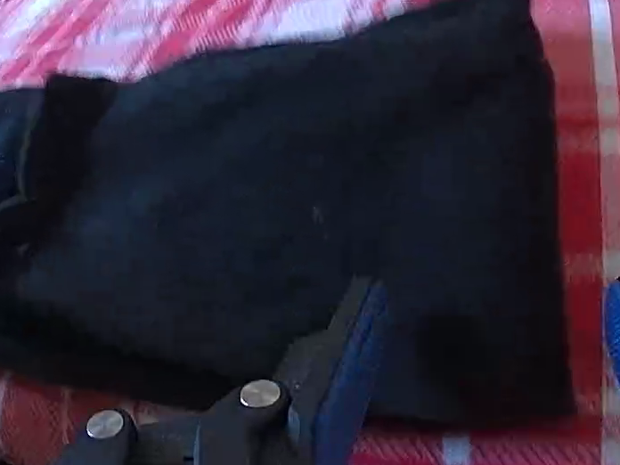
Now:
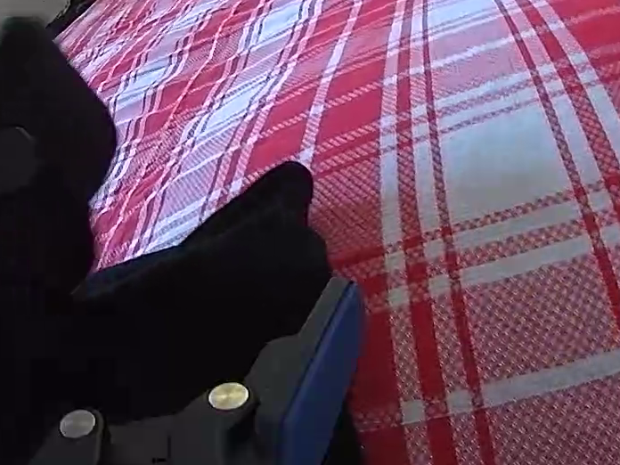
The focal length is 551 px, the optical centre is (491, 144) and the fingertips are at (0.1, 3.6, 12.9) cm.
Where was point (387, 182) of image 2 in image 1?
[600, 23]
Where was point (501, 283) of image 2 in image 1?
out of view
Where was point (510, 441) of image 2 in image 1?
out of view
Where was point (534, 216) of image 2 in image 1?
out of view
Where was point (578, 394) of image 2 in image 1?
out of view
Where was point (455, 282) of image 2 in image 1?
out of view
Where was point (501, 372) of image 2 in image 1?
out of view
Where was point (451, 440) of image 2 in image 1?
out of view
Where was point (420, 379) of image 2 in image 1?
out of view
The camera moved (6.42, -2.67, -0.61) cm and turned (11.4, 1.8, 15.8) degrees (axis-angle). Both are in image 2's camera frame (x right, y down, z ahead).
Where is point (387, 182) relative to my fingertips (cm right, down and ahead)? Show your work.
Match in image 1: (600, 23)
Lens distortion: small
Without the rotation = (600, 23) rotated by (-11.4, -1.8, -15.8) degrees = (558, 112)
Parallax in x = 558 − 387 = 171 px
Pixels from centre = 558 − 491 = 67 px
Depth = (focal length × move right − pixels from centre × move ahead) ÷ parallax = (551 × 6.42 − 67 × (-0.61)) ÷ 171 = (3537.42 − (-40.87)) ÷ 171 = 3578.29 ÷ 171 = 20.9 cm
Right of the camera = (x − centre x) × depth ÷ focal length = (387 − 491) × 20.9 ÷ 551 = -3.9 cm
Down from the camera = (y − centre y) × depth ÷ focal length = (182 − 144) × 20.9 ÷ 551 = 1.4 cm
From the fingertips = (right, down, depth) − fingertips = (-3.9, 1.4, 20.9) − (0.1, 3.6, 12.9) = (-4.0, -2.2, 8.0) cm
Is that point where the fingertips would close? no
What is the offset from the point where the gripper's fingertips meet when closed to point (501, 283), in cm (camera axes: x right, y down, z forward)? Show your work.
Match in image 1: out of view, so can't triangulate
Depth ≈ 16.5 cm
Right of the camera = (x − centre x) × depth ÷ focal length = (501 − 491) × 16.5 ÷ 551 = 0.3 cm
Down from the camera = (y − centre y) × depth ÷ focal length = (283 − 144) × 16.5 ÷ 551 = 4.2 cm
From the fingertips = (right, down, depth) − fingertips = (0.3, 4.2, 16.5) − (0.1, 3.6, 12.9) = (0.2, 0.6, 3.6) cm
Is that point where the fingertips would close? no
